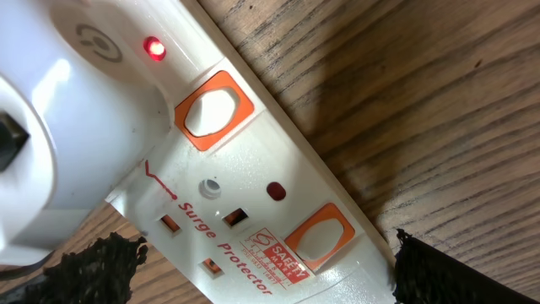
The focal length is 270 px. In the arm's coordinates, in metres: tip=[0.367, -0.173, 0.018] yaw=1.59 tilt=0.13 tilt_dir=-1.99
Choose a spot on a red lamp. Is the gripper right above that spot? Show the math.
Red lamp: at (153, 47)
Spot straight below the gripper: (267, 251)
Error right in the picture ≈ -0.032 m
Error up in the picture ≈ 0.067 m
Picture right, in the arm's axes = (cos(yaw), sin(yaw)) = (cos(1.59), sin(1.59)) = (-0.019, 1.000)
Picture up, in the arm's axes = (-sin(yaw), cos(yaw)) = (-1.000, -0.019)
Move = error right × picture right + error up × picture up = -0.032 × (-0.019, 1.000) + 0.067 × (-1.000, -0.019) = (-0.066, -0.033) m
Goal = tip + move = (0.367, -0.173) + (-0.066, -0.033) = (0.301, -0.206) m
Length of the move = √((-0.066)² + (-0.033)²) = 0.074 m
Lined up (within 0.02 m)? 0.074 ≥ 0.02, so no
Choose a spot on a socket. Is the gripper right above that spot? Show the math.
Socket: at (254, 181)
Spot straight below the gripper: (267, 251)
Error right in the picture ≈ -0.003 m
Error up in the picture ≈ 0.027 m
Picture right, in the arm's axes = (cos(yaw), sin(yaw)) = (cos(1.59), sin(1.59)) = (-0.019, 1.000)
Picture up, in the arm's axes = (-sin(yaw), cos(yaw)) = (-1.000, -0.019)
Move = error right × picture right + error up × picture up = -0.003 × (-0.019, 1.000) + 0.027 × (-1.000, -0.019) = (-0.027, -0.004) m
Goal = tip + move = (0.367, -0.173) + (-0.027, -0.004) = (0.340, -0.177) m
Length of the move = √((-0.027)² + (-0.004)²) = 0.027 m
Lined up (within 0.02 m)? 0.027 ≥ 0.02, so no
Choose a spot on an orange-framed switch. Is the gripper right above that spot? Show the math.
Orange-framed switch: at (213, 111)
Spot straight below the gripper: (267, 251)
Error right in the picture ≈ -0.016 m
Error up in the picture ≈ 0.049 m
Picture right, in the arm's axes = (cos(yaw), sin(yaw)) = (cos(1.59), sin(1.59)) = (-0.019, 1.000)
Picture up, in the arm's axes = (-sin(yaw), cos(yaw)) = (-1.000, -0.019)
Move = error right × picture right + error up × picture up = -0.016 × (-0.019, 1.000) + 0.049 × (-1.000, -0.019) = (-0.049, -0.017) m
Goal = tip + move = (0.367, -0.173) + (-0.049, -0.017) = (0.318, -0.190) m
Length of the move = √((-0.049)² + (-0.017)²) = 0.052 m
Lined up (within 0.02 m)? 0.052 ≥ 0.02, so no
